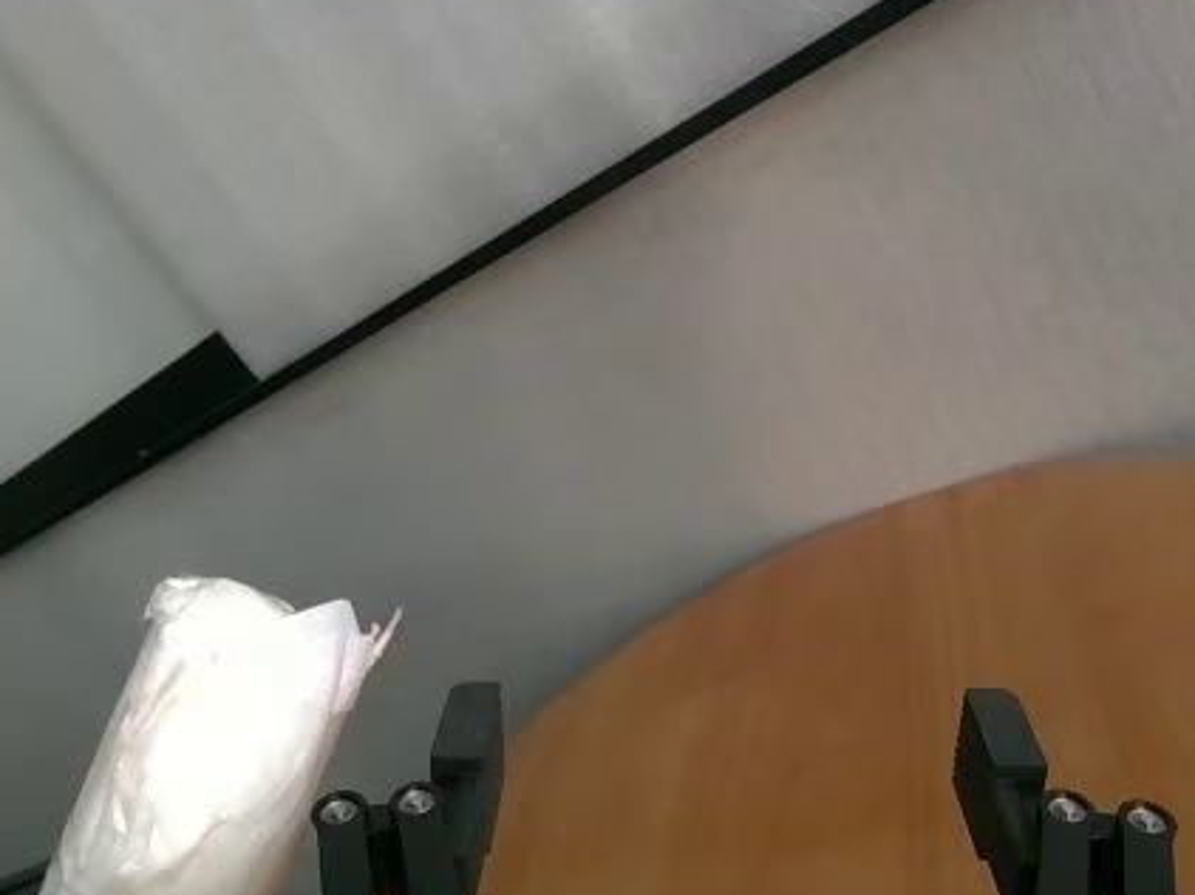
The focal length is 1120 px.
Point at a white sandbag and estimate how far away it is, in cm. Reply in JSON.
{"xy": [193, 800], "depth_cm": 22.6}
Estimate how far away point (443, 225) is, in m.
0.63
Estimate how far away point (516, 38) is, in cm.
55.0
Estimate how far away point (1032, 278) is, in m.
0.54
